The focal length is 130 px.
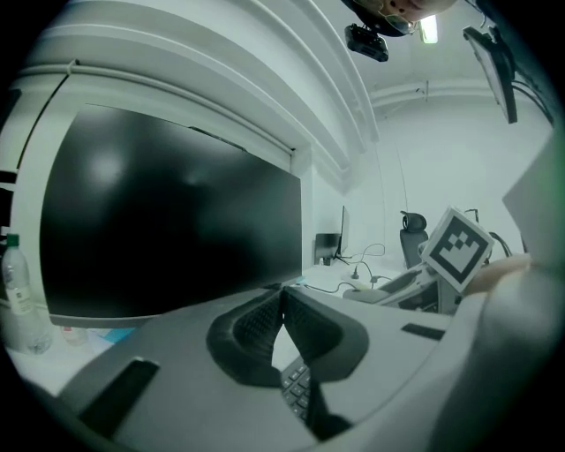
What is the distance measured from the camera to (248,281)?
0.245m

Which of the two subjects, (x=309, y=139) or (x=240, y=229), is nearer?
(x=240, y=229)

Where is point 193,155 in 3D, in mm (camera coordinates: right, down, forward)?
(-143, -111, 180)

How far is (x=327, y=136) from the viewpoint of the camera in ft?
3.948

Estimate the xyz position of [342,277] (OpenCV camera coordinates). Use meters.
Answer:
(0.336, 0.297, 0.668)

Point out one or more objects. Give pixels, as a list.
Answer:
- water bottle [13,295]

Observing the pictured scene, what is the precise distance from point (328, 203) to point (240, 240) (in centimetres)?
124.8

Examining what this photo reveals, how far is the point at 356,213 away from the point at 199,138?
196.9cm

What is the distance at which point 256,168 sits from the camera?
0.909 ft

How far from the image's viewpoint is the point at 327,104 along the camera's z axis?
1.235m

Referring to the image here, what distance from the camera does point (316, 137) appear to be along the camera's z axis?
1.210 metres

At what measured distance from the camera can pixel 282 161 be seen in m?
1.082

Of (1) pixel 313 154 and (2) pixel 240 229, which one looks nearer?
(2) pixel 240 229

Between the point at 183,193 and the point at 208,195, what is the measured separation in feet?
0.133

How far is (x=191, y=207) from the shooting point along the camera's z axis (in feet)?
0.585

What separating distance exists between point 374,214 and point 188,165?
2008mm

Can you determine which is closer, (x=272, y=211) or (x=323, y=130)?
(x=272, y=211)

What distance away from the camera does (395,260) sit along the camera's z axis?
104.9cm
